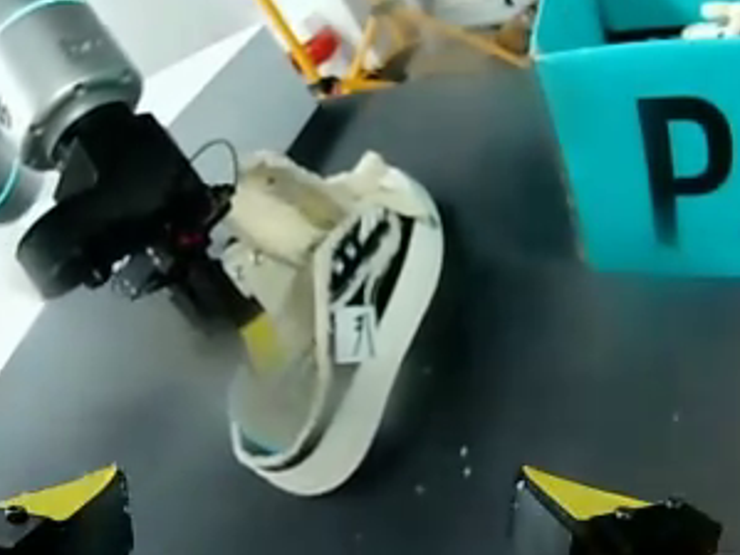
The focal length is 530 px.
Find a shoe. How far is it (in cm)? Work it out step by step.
Location: (335, 253)
Edge pixels: (332, 177), (332, 489)
Span in the image = 489 - 177 = 312 px
Real span ~ 19.7 cm
Distance = focal length * real span / span in the image = 530 * 19.7 / 312 = 33.5 cm
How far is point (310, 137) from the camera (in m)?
0.634
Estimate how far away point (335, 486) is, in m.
0.300
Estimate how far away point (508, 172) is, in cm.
41.0
